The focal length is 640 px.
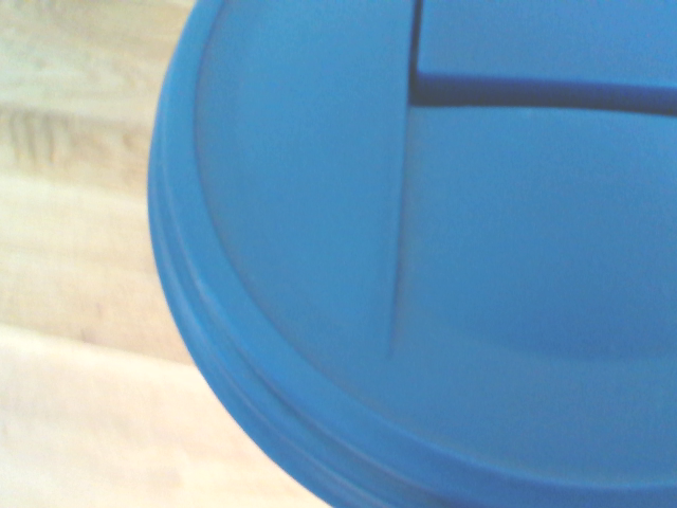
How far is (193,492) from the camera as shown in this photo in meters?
0.350

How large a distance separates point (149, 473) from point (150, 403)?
0.037 metres

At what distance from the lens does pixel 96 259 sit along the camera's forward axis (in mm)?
395

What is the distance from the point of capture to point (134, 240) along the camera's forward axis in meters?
0.398

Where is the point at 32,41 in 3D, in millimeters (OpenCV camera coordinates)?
(-210, -141, 442)

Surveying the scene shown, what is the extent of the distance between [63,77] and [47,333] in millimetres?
173

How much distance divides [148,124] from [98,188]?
0.053 metres

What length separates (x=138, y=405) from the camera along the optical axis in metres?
0.368

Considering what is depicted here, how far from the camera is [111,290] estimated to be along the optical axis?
389 millimetres

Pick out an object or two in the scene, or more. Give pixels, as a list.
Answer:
- blue lid (423, 265)

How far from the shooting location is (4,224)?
1.324 ft

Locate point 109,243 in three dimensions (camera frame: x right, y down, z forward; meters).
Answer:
(-0.142, -0.003, 0.398)

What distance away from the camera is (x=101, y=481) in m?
0.353

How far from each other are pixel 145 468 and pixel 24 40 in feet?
0.977

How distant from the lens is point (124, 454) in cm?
35.8
